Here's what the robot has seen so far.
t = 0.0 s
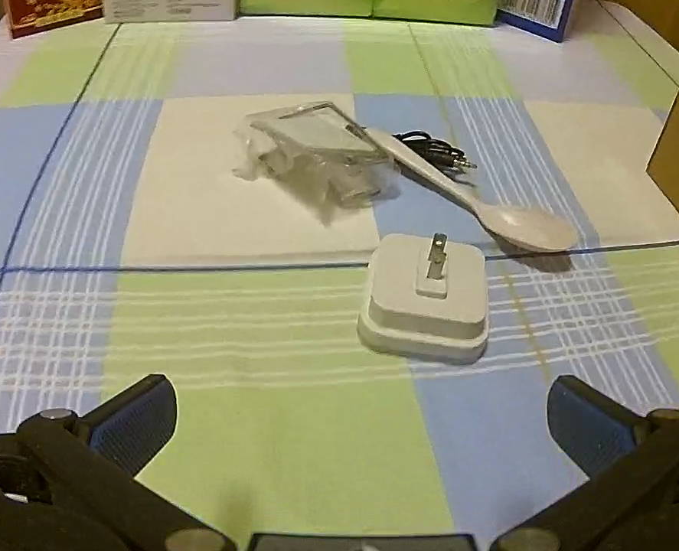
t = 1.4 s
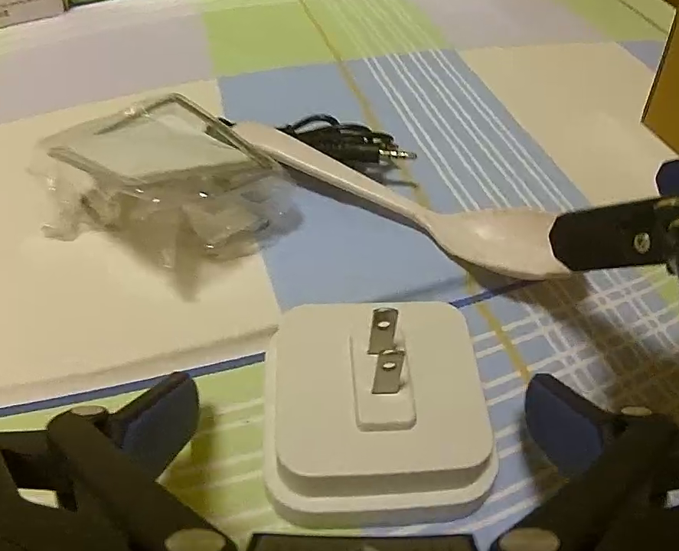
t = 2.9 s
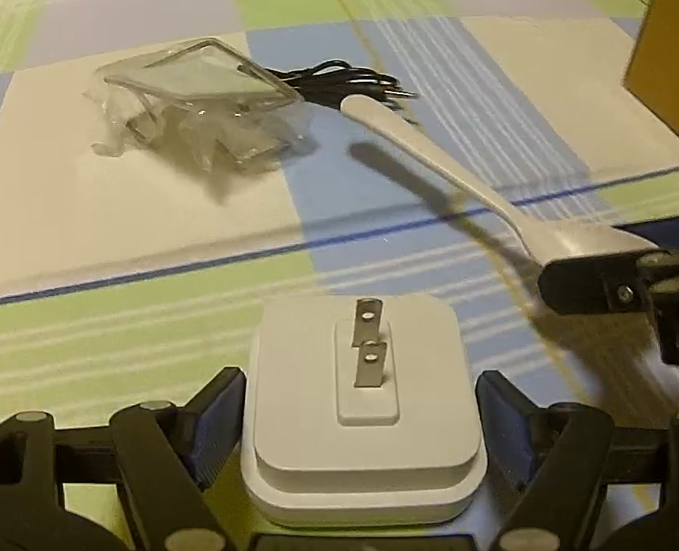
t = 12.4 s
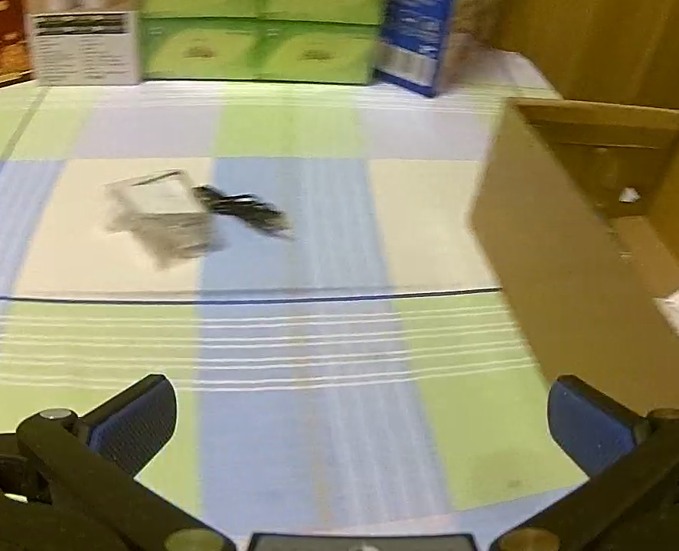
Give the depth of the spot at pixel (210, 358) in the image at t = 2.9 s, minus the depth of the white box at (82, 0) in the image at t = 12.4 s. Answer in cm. -32.5 centimeters
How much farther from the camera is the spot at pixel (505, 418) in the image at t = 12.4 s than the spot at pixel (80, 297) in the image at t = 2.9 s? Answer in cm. 16.8 centimeters
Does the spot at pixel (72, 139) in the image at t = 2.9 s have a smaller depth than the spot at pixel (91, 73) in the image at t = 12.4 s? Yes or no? yes
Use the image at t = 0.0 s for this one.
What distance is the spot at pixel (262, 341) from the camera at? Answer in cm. ~27.6 centimeters
